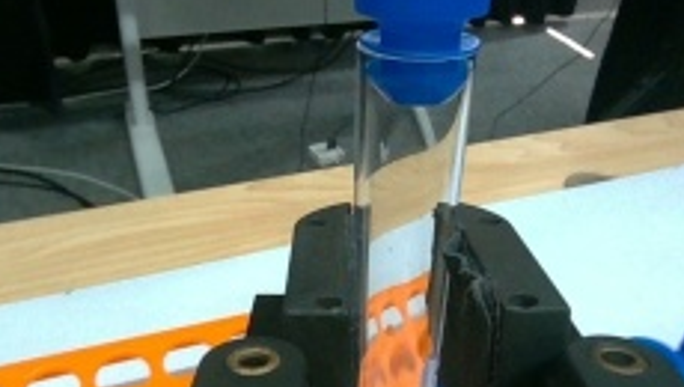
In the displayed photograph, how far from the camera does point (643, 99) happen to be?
4.954 ft

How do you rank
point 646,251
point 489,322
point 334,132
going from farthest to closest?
point 334,132 → point 646,251 → point 489,322

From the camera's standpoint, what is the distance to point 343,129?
5.778 feet

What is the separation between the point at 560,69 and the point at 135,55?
1.413 m

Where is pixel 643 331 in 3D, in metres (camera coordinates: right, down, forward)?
(0.148, 0.068, 0.313)

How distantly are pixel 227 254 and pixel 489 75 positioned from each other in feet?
6.251

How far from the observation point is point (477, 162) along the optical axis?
478mm

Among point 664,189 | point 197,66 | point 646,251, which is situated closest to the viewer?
point 646,251

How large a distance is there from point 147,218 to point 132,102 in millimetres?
1299

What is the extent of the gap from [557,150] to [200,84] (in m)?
1.569

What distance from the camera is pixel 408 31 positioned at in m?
0.068

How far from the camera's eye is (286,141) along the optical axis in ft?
5.553

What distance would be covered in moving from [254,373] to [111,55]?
85.12 inches

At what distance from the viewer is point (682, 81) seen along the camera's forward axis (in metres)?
1.442

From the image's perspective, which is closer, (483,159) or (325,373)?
(325,373)

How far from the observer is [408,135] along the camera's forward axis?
0.073m

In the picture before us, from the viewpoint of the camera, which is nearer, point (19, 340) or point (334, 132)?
point (19, 340)

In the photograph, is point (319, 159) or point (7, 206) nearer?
point (7, 206)

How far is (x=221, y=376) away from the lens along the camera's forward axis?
0.067 metres

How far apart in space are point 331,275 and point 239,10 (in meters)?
1.656

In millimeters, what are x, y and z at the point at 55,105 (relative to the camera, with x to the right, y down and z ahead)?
(-662, -201, 1491)

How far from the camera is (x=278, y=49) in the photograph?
2192 millimetres

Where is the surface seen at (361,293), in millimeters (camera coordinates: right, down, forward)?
(2, 13, 83)
